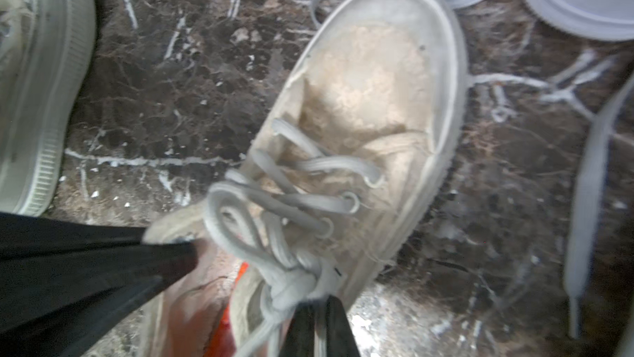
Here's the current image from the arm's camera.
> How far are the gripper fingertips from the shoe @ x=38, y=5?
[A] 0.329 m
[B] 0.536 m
A
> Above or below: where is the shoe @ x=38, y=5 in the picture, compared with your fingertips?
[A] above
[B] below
A
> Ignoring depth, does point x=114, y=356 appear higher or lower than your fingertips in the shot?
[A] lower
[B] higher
A
